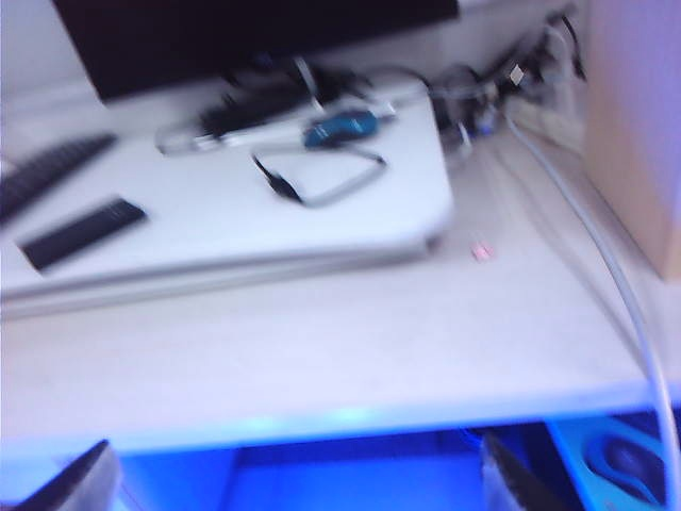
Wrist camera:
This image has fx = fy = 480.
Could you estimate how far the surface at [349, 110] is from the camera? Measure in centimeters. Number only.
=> 58.4
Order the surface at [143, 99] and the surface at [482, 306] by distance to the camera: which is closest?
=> surface at [482, 306]
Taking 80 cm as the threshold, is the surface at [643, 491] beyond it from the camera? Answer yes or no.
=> no
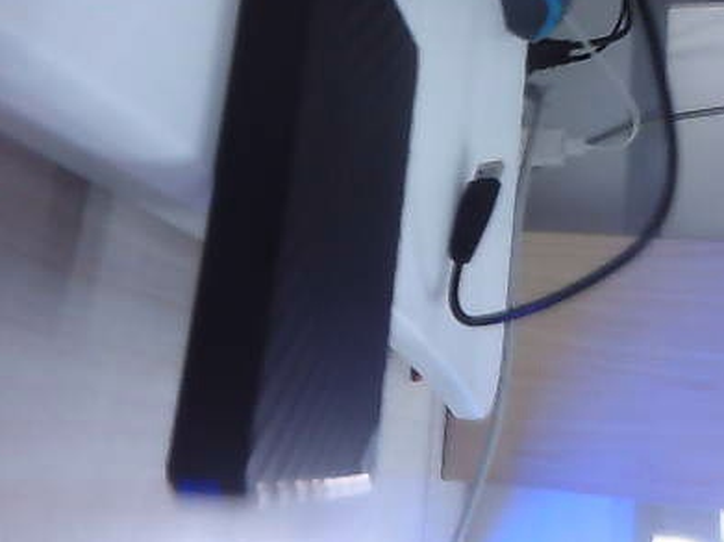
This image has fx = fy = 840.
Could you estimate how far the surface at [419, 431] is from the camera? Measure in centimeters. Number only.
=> 57.6
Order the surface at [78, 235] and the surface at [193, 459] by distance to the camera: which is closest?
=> surface at [193, 459]
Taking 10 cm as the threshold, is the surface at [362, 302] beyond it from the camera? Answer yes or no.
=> yes
